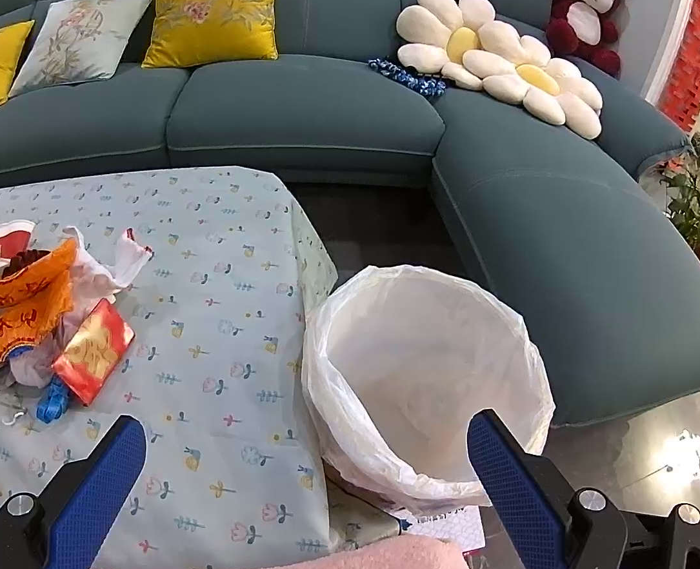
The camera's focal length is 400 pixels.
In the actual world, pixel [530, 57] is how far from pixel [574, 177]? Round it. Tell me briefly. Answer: roughly 0.70 meters
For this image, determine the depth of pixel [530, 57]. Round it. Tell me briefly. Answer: Pixel [530, 57] sits about 1.20 meters away.
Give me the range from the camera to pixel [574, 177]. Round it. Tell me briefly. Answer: 0.83 meters, roughly.
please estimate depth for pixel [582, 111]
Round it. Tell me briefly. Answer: Close to 1.09 meters.
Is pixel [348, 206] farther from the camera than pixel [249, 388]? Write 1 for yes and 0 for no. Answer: 1
